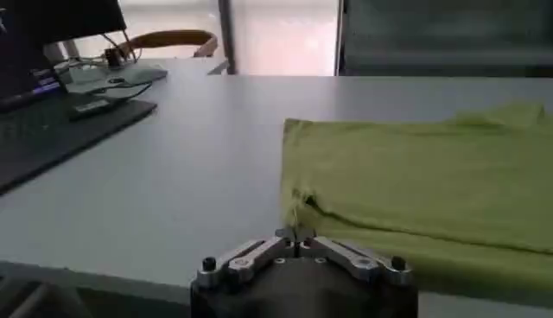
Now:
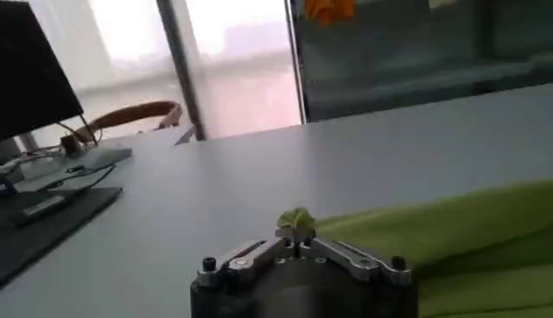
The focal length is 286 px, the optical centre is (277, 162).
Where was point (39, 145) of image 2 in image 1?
[80, 55]
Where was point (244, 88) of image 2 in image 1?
[284, 30]
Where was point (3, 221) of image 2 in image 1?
[59, 113]
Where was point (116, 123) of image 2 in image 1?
[154, 44]
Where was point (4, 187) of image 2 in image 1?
[58, 84]
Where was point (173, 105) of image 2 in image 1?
[210, 37]
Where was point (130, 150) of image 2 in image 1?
[166, 72]
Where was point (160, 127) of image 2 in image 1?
[194, 56]
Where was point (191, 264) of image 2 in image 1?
[209, 173]
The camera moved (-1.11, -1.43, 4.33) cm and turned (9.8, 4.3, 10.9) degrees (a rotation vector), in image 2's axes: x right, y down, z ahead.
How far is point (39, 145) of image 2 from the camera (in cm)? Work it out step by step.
Same point in image 1: (80, 55)
Lens distortion: small
With the camera's turn undone = (80, 55) rotated by (-9.8, -4.3, -10.9) degrees = (42, 144)
Parallax in x = 42 - 39 = 3 px, too small to triangulate
Estimated depth ≈ 196.0 cm
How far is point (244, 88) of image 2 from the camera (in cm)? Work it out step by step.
Same point in image 1: (284, 30)
Lens distortion: small
With the camera's turn undone = (284, 30) rotated by (-9.8, -4.3, -10.9) degrees = (244, 88)
Parallax in x = 244 - 244 = 0 px, too small to triangulate
Estimated depth ≈ 174.7 cm
